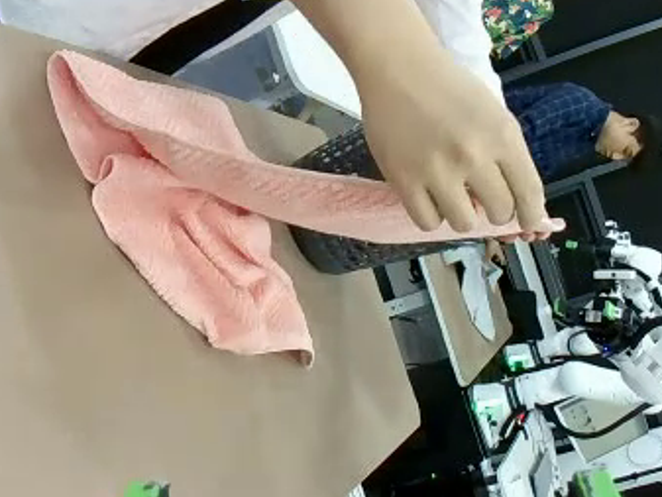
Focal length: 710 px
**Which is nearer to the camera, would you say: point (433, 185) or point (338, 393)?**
Point (433, 185)

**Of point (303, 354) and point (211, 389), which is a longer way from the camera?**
Point (303, 354)

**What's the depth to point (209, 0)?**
About 76.9 centimetres

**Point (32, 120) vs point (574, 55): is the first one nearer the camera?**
Yes

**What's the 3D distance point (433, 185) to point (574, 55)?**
About 473.8 centimetres

